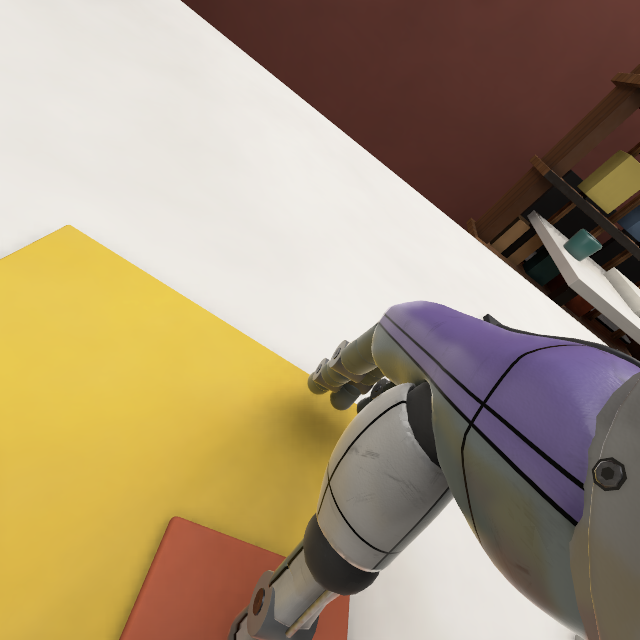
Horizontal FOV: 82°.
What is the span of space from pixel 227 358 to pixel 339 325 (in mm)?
128

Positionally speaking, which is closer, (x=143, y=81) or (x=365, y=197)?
(x=143, y=81)

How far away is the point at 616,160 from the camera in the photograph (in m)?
1.596

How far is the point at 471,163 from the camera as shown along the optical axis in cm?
237.1

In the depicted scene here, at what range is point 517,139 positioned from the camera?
7.345 ft

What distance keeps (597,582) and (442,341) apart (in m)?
0.055

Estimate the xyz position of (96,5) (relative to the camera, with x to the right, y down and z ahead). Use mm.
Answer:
(-277, -390, 457)

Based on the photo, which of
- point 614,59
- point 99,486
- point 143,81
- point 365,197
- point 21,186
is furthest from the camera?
point 614,59

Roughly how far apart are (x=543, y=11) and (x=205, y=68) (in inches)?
89.00

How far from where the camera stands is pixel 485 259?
72.9 cm

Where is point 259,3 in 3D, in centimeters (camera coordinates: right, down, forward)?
(-35.5, -185.6, 216.4)

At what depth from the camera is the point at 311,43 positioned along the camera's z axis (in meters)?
2.213

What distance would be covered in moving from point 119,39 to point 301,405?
489mm

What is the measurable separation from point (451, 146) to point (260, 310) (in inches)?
98.31

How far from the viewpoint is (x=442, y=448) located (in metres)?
0.074

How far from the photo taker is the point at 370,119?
2.367 m

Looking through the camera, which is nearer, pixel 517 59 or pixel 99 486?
pixel 99 486

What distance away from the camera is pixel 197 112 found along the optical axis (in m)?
0.428

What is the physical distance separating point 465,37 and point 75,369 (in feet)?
8.545

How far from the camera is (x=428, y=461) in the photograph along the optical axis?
82mm

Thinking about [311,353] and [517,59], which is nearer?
[311,353]

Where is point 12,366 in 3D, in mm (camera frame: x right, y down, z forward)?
(-130, 20, 156)

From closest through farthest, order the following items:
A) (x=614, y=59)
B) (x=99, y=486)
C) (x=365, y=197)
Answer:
(x=99, y=486)
(x=365, y=197)
(x=614, y=59)
